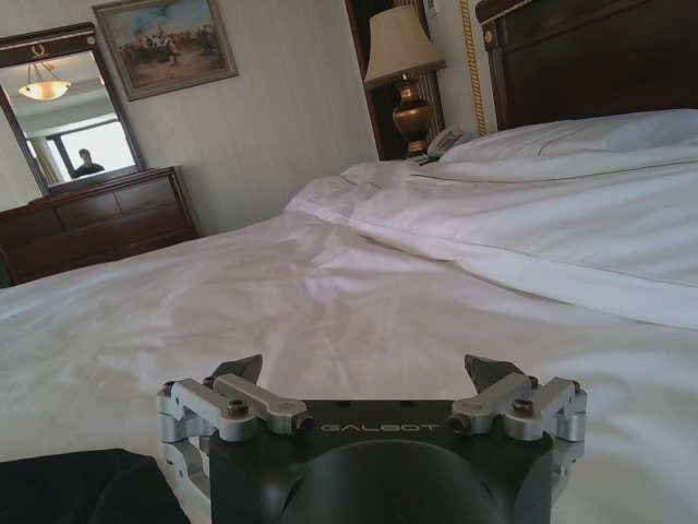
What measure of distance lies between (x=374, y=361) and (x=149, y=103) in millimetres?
3183

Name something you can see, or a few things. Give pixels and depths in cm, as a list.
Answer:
- dark headboard [590,55]: 136.0 cm
- bedside lamp [404,75]: 217.7 cm

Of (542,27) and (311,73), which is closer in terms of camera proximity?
(542,27)

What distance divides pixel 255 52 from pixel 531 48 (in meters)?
2.19

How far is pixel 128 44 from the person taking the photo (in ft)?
9.48

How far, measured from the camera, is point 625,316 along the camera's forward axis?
0.40 metres

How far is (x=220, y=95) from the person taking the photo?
313.5cm

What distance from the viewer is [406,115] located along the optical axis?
220.5 centimetres

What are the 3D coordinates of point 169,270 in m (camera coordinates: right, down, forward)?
(-0.427, 0.014, 1.043)

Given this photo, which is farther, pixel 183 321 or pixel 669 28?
pixel 669 28

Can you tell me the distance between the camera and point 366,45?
3.16 meters

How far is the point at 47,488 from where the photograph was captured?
375 millimetres

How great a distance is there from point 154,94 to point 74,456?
3.14m

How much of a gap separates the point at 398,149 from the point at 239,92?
1.28 meters

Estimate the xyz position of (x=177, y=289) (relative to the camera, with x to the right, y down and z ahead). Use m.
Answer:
(-0.333, 0.050, 0.852)

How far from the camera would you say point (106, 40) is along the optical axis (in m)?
2.85

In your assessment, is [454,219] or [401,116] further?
[401,116]

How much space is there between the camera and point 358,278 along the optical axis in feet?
2.25
